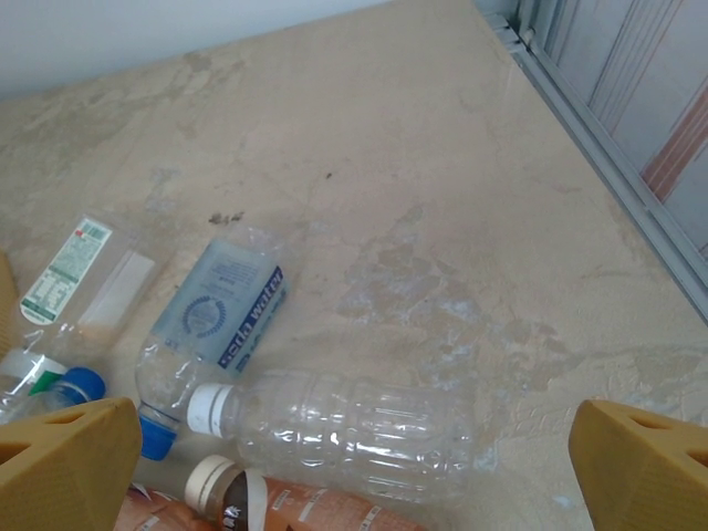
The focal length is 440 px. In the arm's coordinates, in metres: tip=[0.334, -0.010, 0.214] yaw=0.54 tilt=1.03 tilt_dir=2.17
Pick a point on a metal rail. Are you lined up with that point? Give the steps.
Metal rail: at (597, 133)
Going straight down, the gripper lands at: (387, 487)
Error right in the picture ≈ 0.218 m
Error up in the picture ≈ 0.321 m
Picture right, in the arm's axes = (cos(yaw), sin(yaw)) = (cos(0.54), sin(0.54)) = (0.858, 0.514)
Picture up, in the arm's axes = (-sin(yaw), cos(yaw)) = (-0.514, 0.858)
Move = error right · picture right + error up · picture up = 0.218 · (0.858, 0.514) + 0.321 · (-0.514, 0.858) = (0.022, 0.387) m
Target = tip + move = (0.334, -0.010) + (0.022, 0.387) = (0.356, 0.377) m
Distance to move = √(0.022² + 0.387²) = 0.388 m
Lined up (within 0.02 m)? 0.388 ≥ 0.02, so no
